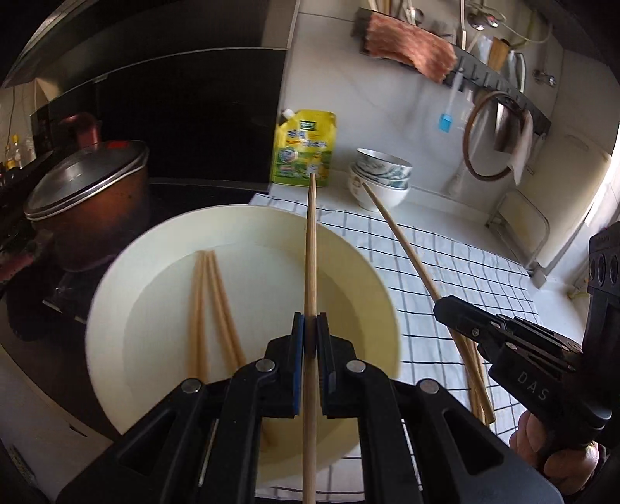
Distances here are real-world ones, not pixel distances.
From the spot at pixel <493, 340> to the spot at pixel <137, 289> it is 0.32 meters.
The distance of the spot at pixel <271, 361> from the spot at pixel <151, 394> is about 0.17 meters.
In this photo, of the spot at pixel <271, 453> and the spot at pixel <137, 289>, the more distant one is the spot at pixel <137, 289>.
The distance from the camera to the spot at pixel <172, 223> minus the distance to the spot at pixel <271, 361> comes out to 0.16 meters.
The z-distance from the camera to the spot at pixel <151, 394> is 0.16 meters.
The distance from the camera to the spot at pixel <395, 328> is 0.19 meters.
The spot at pixel <493, 340> sits 0.10 meters from the camera.
